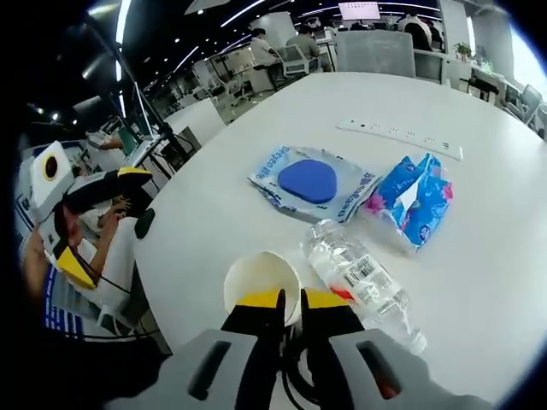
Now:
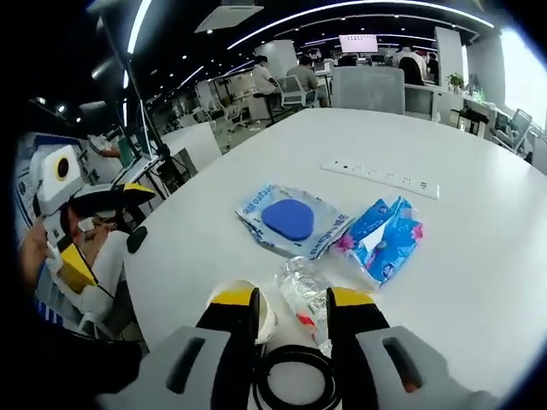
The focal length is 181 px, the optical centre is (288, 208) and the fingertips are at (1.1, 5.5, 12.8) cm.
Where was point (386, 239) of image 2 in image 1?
[419, 198]
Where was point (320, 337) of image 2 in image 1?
[361, 313]
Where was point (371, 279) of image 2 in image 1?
[407, 243]
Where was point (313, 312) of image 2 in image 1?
[351, 284]
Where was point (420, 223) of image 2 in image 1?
[449, 182]
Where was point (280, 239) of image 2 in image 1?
[301, 203]
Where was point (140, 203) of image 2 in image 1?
[142, 186]
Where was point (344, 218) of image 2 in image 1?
[371, 176]
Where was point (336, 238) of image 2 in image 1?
[365, 198]
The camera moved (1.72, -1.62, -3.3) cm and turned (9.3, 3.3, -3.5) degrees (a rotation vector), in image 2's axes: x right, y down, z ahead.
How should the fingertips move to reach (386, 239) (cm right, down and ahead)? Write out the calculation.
Same point in image 1: (419, 198)
Lens distortion: too large to triangulate
Depth by eye ≈ 23.0 cm
Right of the camera ≈ 14.0 cm
Down from the camera ≈ 4.5 cm
Offset = (right, down, depth) − fingertips = (14.0, 4.5, 23.0) − (1.1, 5.5, 12.8) = (12.9, -1.0, 10.2) cm
If I closed now, would that point be between the fingertips? no
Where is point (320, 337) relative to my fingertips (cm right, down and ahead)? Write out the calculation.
Same point in image 1: (361, 313)
Lens distortion: too large to triangulate
Depth by eye ≈ 15.0 cm
Right of the camera ≈ 3.3 cm
Down from the camera ≈ 13.5 cm
Offset = (right, down, depth) − fingertips = (3.3, 13.5, 15.0) − (1.1, 5.5, 12.8) = (2.2, 8.0, 2.2) cm
If I closed now, would that point be between the fingertips? no
